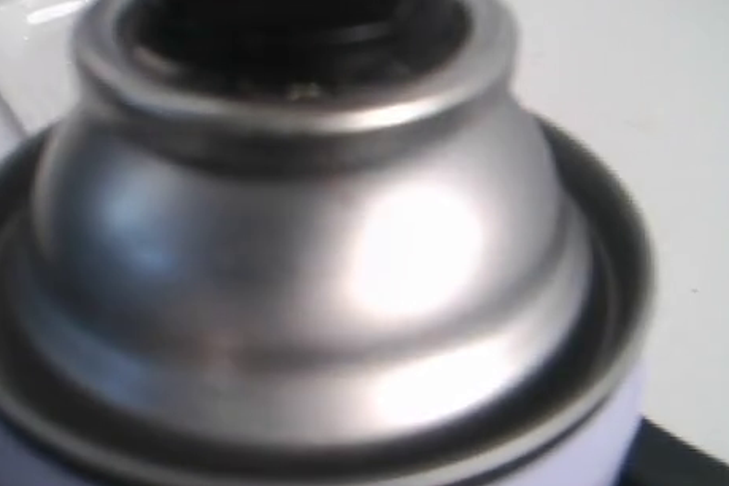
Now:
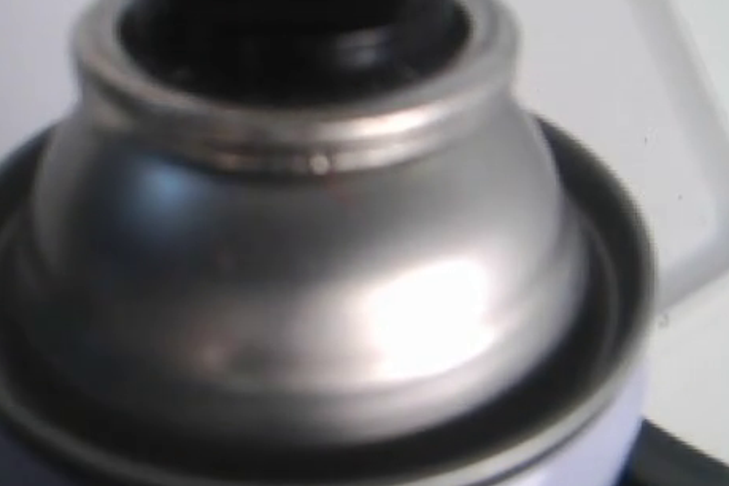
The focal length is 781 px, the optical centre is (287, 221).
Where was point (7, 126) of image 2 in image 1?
out of view
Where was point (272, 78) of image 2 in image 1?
moved
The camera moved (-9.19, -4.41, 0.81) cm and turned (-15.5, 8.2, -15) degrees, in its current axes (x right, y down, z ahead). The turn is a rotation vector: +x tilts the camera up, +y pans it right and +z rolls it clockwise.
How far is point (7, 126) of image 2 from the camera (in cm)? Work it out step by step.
In image 1: out of view, so can't triangulate
Estimated depth ≈ 22.8 cm
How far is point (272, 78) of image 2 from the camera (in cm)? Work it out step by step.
In image 1: it moved, so can't triangulate
Estimated depth ≈ 6.9 cm
